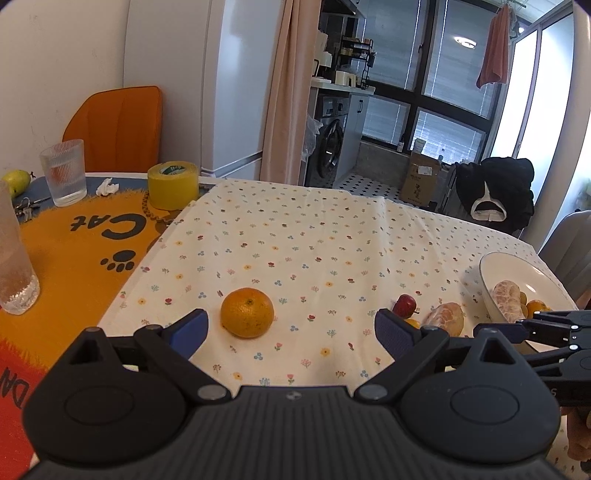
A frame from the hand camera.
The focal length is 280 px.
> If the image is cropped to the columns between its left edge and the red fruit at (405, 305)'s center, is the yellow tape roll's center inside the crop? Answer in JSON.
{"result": "yes"}
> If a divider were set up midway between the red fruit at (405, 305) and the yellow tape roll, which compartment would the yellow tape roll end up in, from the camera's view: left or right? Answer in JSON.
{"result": "left"}
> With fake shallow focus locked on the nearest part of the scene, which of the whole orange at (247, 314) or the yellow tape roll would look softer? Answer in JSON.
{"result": "the yellow tape roll"}
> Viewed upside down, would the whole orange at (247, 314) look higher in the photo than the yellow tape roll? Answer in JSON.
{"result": "yes"}
